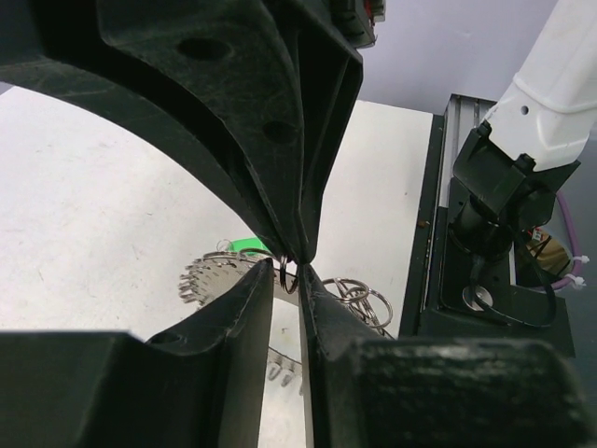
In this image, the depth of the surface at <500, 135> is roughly 297mm.
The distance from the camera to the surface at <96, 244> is 420mm.
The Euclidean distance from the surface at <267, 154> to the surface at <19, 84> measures 52mm.
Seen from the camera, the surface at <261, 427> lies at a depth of 303mm.
